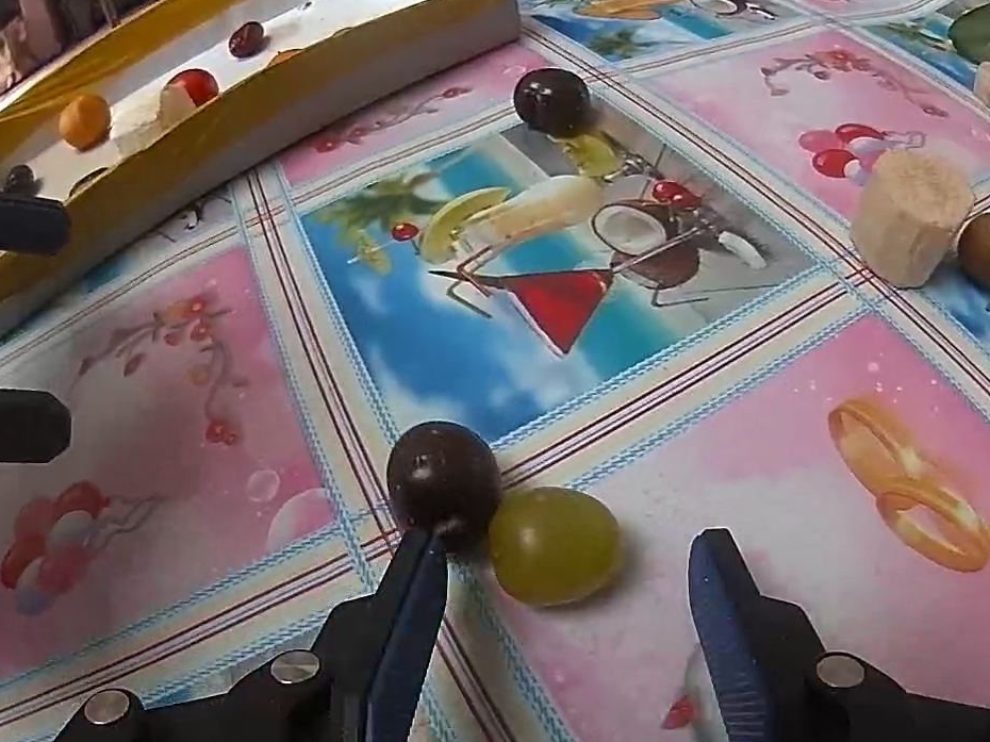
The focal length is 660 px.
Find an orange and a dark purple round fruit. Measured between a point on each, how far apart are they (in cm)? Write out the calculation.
Orange: pixel (83, 122), depth ~ 26.9 cm
Dark purple round fruit: pixel (444, 478), depth ~ 12.4 cm
Offset in the image plane ~ 28.6 cm
Depth offset = 26.9 - 12.4 = 14.5 cm
Straight-line distance = sqrt(offset in the image plane**2 + depth offset**2) = sqrt(28.6**2 + 14.5**2) = 32.1 cm
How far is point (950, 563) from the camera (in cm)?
12.4
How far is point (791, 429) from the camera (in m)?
0.149
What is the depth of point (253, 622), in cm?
12.9
